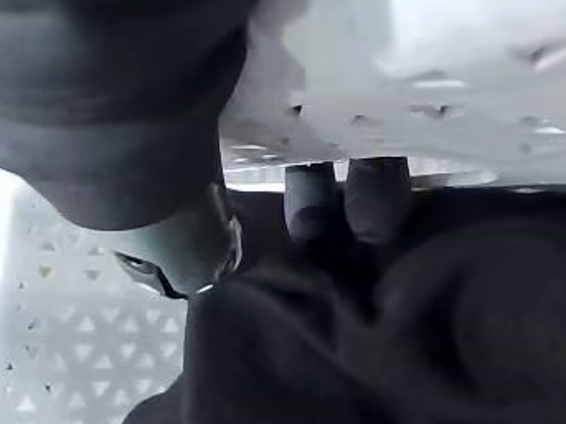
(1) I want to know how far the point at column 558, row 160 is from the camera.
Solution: 9.7 centimetres
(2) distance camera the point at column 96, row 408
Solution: 18.2 centimetres
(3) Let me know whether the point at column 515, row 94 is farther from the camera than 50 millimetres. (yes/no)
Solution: Yes
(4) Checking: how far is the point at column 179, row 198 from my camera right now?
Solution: 8.9 centimetres
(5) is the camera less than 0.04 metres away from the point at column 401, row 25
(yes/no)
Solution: No
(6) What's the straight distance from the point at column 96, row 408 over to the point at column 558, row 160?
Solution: 16.6 centimetres
